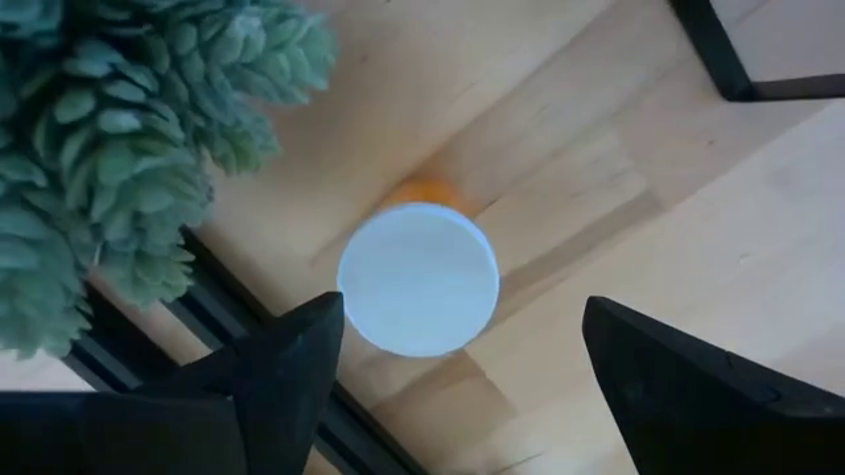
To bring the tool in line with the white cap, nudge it left.
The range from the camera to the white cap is 4.5in.
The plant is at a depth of 2.7in.
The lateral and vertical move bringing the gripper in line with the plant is 2.2in to the left and 2.3in up.
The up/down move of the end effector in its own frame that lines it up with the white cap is 0.3in up.
